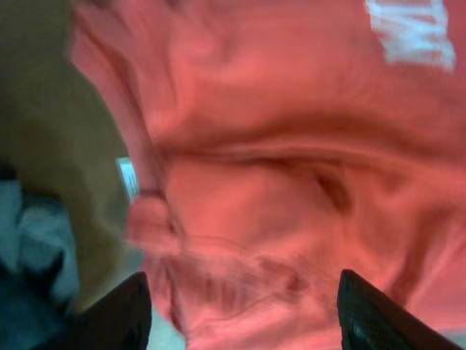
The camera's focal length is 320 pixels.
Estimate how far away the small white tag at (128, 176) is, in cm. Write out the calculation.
True size ≈ 2.9 cm
Edges: (122, 158), (135, 196)
Apparent size = √((135 − 122)² + (196 − 158)²) = 40 px
Depth = focal length × true size / apparent size = 320 × 2.9 / 40 = 23.2 cm
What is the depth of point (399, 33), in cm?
17.9
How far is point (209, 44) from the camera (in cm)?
19.4
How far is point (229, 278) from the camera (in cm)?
23.4
